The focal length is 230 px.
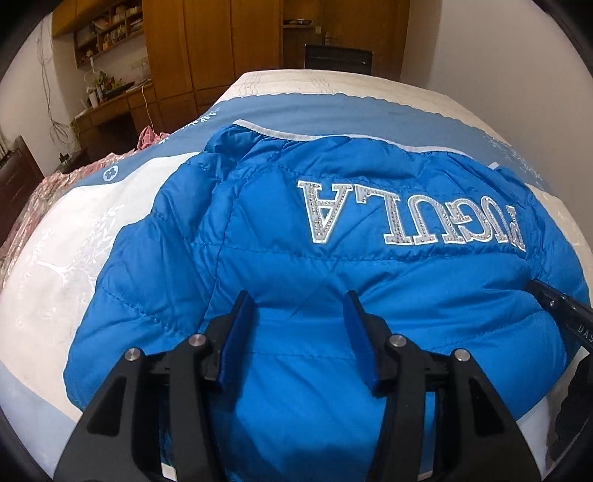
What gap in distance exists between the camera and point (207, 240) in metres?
0.136

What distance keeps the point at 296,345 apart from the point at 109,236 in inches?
9.25

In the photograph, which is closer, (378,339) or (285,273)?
(378,339)

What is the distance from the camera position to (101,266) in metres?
0.169

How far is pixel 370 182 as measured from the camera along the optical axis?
0.554ft

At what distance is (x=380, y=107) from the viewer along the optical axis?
16.88 inches

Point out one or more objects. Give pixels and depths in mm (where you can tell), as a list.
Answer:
- bed [56,267]
- cluttered desk [108,104]
- bright blue quilted jacket [297,260]: 126 mm
- dark chair [338,58]: 1056 mm
- wide blue band [334,115]
- pink cloth [149,136]: 779 mm

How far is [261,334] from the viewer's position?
0.362ft

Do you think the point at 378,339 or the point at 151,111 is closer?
the point at 378,339

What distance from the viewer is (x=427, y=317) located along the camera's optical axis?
108 millimetres

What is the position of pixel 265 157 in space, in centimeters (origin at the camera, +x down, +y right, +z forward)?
(-7.6, -2.8, 19.0)

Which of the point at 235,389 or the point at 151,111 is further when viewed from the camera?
the point at 151,111

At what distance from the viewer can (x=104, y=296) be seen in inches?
4.19

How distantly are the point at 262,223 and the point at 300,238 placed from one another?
1.02 inches

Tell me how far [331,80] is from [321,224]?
712 mm

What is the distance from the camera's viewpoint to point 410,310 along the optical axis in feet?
0.363

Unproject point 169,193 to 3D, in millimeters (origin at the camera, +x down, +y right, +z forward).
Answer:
(-38, -96, 150)

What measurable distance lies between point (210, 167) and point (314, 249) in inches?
4.55
